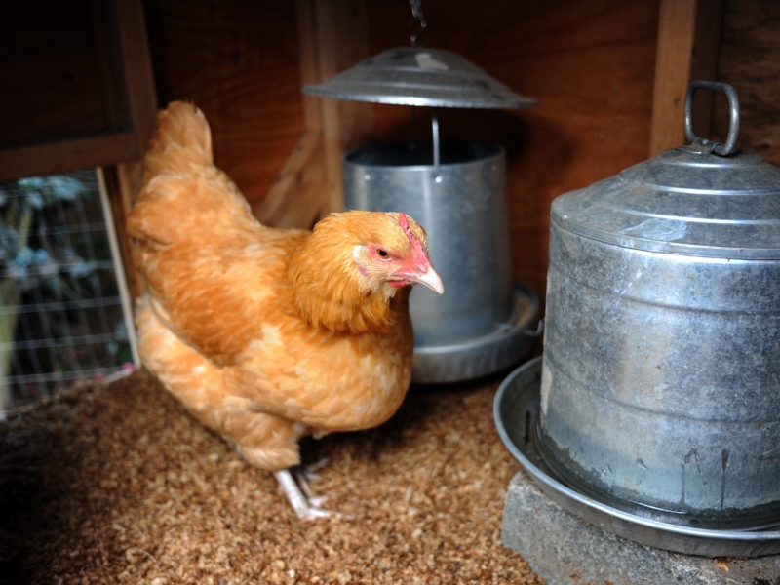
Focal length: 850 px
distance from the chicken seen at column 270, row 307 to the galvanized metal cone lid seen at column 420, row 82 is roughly 344 mm
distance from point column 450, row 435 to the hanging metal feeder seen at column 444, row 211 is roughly 315 mm
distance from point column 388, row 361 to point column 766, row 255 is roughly 426 mm
